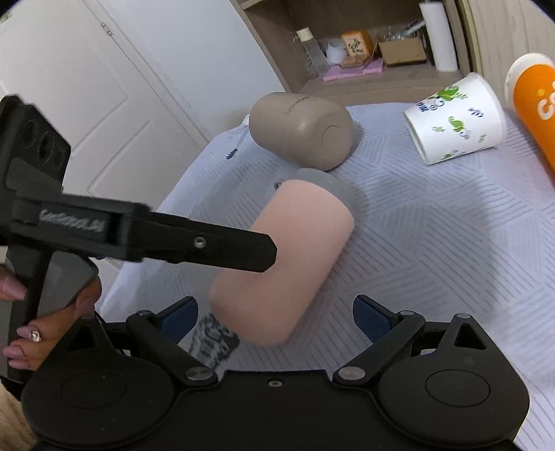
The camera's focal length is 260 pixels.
Estimate the real-world distance between pixel column 243, row 37 and pixel column 367, row 115.
Options: 91.4cm | 200.9cm
91.4cm
What's the camera depth reading for pixel column 243, row 37?
Options: 161.6cm | 82.9cm
82.9cm
Quick one: pixel column 367, row 115 or pixel column 80, row 153, which is farther out from the camera?
Options: pixel column 367, row 115 | pixel column 80, row 153
pixel column 80, row 153
Tell which is farther away: pixel column 237, row 351 or pixel column 152, row 179.
Options: pixel column 152, row 179 | pixel column 237, row 351
pixel column 152, row 179
